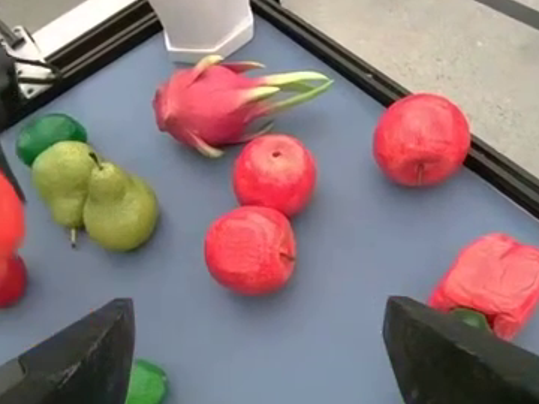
Q1. If the robot turns its camera a little to the right, does the green lime @ (x=54, y=127) move toward the middle of the view?
A1. no

Q2. To shift a digital zoom from framing the round red apple @ (x=421, y=139) to framing the green lime @ (x=54, y=127), which horizontal direction must the view pan in the image, right or left?
A2. left

